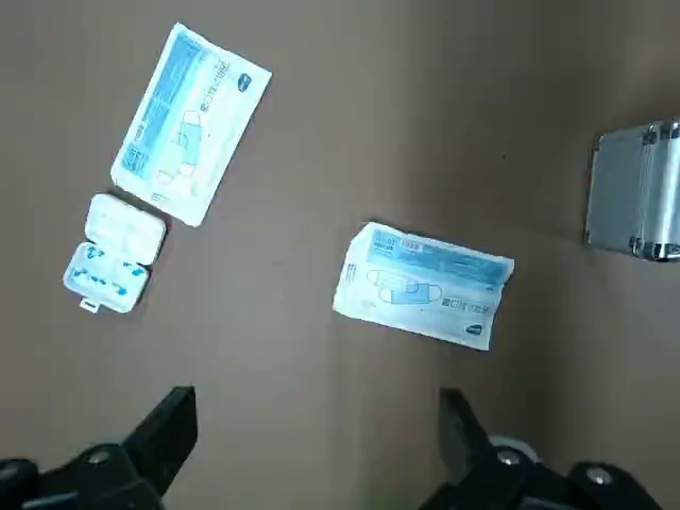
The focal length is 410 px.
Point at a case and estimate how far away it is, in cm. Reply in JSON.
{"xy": [107, 271], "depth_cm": 61.6}
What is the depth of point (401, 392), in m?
0.647
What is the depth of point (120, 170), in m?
0.594
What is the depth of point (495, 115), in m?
0.579
